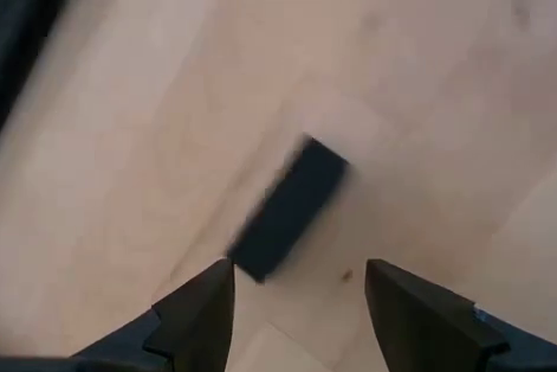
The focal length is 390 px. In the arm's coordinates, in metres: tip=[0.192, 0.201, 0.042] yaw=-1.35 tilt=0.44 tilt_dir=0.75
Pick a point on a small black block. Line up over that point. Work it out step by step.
Small black block: at (289, 210)
Spot straight below the gripper: (321, 266)
Gap right in the picture: about -0.010 m
Gap up in the picture: about 0.023 m
Picture right, in the arm's axes = (cos(yaw), sin(yaw)) = (cos(-1.35), sin(-1.35)) = (0.219, -0.976)
Picture up, in the arm's axes = (-sin(yaw), cos(yaw)) = (0.976, 0.219)
Move = gap right * picture right + gap up * picture up = -0.010 * (0.219, -0.976) + 0.023 * (0.976, 0.219) = (0.020, 0.015) m
Goal = tip + move = (0.192, 0.201) + (0.020, 0.015) = (0.212, 0.216) m
Length of the move = sqrt(0.020^2 + 0.015^2) = 0.025 m
Lined up already (within 0.02 m)? 0.025 >= 0.02, so no
